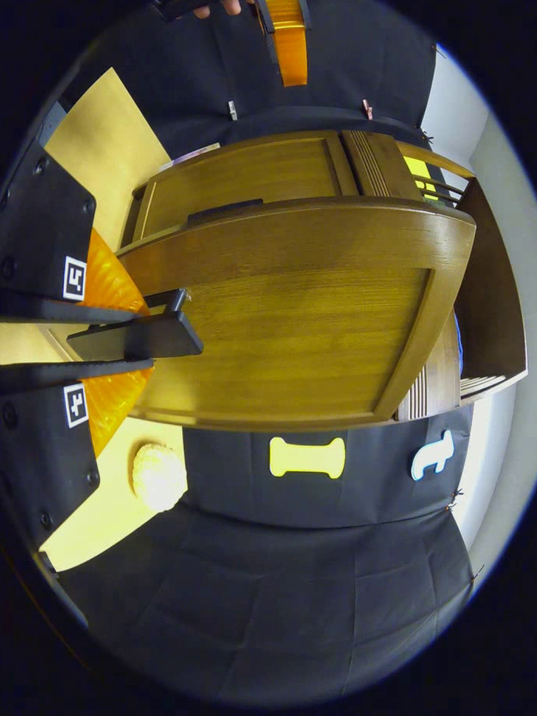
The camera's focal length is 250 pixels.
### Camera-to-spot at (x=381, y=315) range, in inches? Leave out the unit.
6.1

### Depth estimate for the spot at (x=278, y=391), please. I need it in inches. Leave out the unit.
10.3

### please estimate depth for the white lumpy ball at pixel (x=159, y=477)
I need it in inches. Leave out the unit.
19.6

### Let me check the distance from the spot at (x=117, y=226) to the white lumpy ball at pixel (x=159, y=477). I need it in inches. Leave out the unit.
25.0

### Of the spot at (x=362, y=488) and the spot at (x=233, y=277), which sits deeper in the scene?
spot at (x=362, y=488)

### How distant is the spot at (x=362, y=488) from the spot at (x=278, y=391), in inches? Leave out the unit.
33.9

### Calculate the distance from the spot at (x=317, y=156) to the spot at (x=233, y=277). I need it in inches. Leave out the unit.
16.1

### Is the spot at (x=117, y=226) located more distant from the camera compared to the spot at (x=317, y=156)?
yep

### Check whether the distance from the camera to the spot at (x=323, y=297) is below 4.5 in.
nope

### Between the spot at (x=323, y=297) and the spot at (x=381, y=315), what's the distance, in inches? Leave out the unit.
2.1

